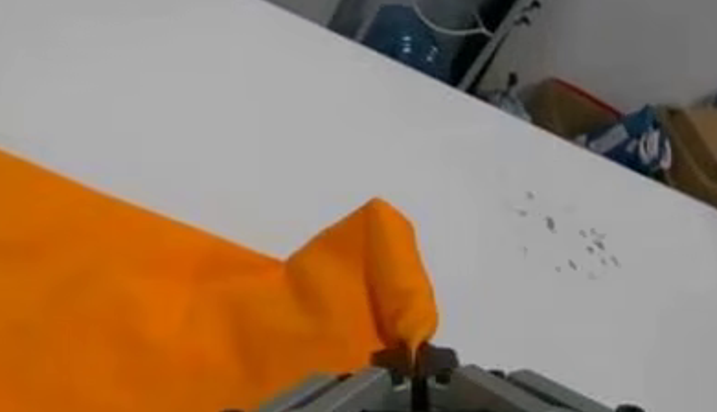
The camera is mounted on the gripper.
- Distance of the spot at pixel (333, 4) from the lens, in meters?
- 1.545 meters from the camera.
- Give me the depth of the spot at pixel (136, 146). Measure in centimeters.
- 34.5 centimeters or so.
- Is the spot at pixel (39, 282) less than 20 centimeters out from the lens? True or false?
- False
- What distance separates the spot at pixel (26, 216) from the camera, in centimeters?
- Around 27.5 centimeters.
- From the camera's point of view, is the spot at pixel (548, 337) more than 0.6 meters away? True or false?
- False
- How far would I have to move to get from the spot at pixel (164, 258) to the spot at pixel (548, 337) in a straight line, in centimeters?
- Best guess: 25.6 centimeters.
